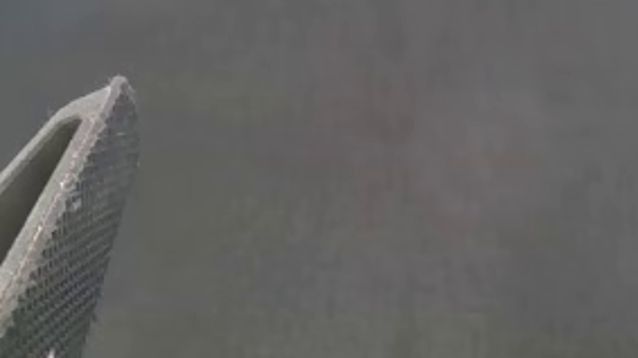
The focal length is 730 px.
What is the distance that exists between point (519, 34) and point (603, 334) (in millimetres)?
194

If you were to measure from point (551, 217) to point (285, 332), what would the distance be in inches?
5.38

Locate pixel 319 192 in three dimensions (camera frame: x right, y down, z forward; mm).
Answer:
(1, 6, 360)

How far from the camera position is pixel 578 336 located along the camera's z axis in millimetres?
306

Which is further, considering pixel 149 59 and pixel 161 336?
pixel 149 59

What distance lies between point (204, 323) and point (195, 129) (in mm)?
115

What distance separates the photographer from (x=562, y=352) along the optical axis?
302mm

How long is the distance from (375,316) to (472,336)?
42 millimetres

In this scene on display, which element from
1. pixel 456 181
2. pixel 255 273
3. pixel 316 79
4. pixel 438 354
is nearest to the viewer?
pixel 438 354

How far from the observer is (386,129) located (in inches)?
15.11

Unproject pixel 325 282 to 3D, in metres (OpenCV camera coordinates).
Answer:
(0.003, 0.046, 0.328)

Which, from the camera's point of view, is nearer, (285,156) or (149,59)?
(285,156)

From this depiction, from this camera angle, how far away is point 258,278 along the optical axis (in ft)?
1.088

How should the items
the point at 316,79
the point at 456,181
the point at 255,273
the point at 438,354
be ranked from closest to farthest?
the point at 438,354 < the point at 255,273 < the point at 456,181 < the point at 316,79

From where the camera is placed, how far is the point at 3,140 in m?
0.391

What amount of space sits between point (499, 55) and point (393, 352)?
0.196m

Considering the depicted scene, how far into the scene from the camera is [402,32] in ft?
1.417

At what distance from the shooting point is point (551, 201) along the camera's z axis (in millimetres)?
350

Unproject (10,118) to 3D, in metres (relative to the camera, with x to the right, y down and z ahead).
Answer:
(-0.167, -0.033, 0.402)

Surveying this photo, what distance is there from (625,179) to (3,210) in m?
0.321

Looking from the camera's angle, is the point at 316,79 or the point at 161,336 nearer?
the point at 161,336

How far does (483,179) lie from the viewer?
36.0cm

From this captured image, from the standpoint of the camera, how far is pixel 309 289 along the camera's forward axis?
0.326 metres
